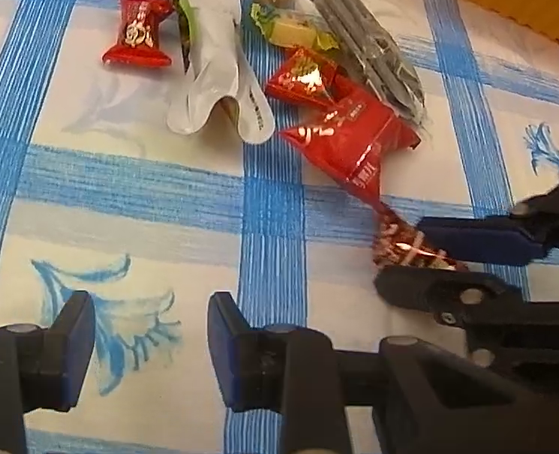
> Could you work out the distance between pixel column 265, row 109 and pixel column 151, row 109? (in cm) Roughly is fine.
5 centimeters
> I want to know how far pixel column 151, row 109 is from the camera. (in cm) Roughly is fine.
24 centimeters
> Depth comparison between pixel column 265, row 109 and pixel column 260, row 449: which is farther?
pixel column 265, row 109
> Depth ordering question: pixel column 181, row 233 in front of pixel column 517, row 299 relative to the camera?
no
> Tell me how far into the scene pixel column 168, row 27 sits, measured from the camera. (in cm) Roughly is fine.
26 centimeters
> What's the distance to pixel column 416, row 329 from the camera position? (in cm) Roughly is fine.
23 centimeters
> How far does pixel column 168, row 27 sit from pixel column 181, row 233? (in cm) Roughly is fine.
11 centimeters
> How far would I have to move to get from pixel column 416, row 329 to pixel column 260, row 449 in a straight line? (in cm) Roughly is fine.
8 centimeters
